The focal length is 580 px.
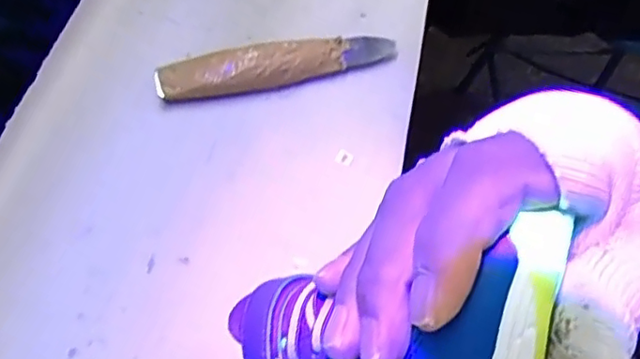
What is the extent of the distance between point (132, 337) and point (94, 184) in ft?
0.34

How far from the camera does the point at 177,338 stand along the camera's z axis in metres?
0.31

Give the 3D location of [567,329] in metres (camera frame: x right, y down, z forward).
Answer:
(0.064, 0.039, 0.152)

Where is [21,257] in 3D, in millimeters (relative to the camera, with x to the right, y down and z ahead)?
(-171, 45, 331)

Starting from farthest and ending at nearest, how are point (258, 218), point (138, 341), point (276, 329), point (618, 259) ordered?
point (258, 218)
point (138, 341)
point (276, 329)
point (618, 259)

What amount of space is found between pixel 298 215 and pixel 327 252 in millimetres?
30

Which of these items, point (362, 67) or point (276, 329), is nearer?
point (276, 329)

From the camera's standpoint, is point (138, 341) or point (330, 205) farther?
point (330, 205)

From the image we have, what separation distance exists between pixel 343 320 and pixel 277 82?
237 mm

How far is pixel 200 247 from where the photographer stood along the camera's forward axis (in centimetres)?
34.0

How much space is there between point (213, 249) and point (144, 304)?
4.8 cm

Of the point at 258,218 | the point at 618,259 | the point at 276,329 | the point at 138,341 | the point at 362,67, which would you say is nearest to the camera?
the point at 618,259

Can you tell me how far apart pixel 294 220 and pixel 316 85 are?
0.10m

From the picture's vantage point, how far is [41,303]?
31.8 centimetres

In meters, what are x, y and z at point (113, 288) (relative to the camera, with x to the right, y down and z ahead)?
(-0.116, 0.061, 0.324)

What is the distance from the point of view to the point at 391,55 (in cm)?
41.8

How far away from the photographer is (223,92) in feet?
1.28

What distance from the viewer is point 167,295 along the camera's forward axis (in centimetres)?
32.4

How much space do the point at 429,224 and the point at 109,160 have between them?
268 mm

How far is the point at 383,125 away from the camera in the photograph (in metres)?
0.39

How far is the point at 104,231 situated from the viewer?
341 millimetres

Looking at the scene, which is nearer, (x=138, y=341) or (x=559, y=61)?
(x=138, y=341)

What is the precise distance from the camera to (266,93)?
1.288 ft
